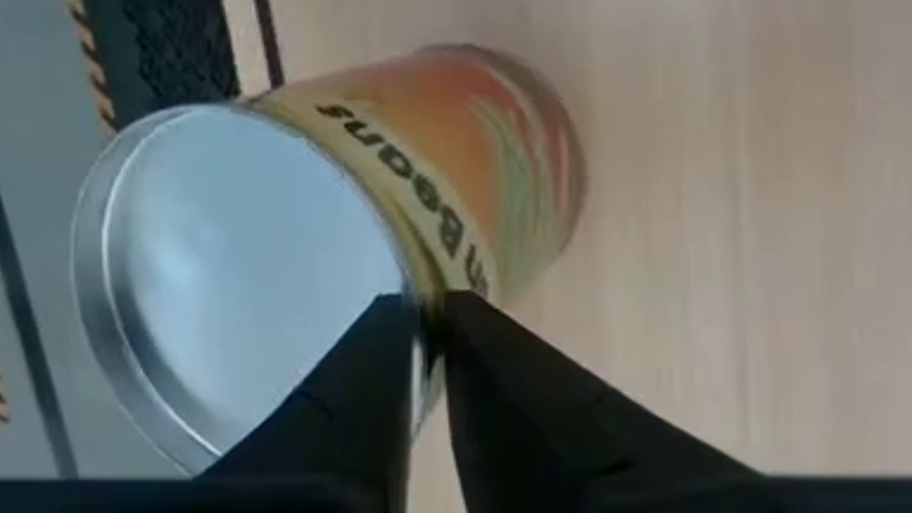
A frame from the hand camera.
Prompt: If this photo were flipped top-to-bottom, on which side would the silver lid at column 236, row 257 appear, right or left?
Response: left

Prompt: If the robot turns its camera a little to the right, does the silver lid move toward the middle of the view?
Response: no

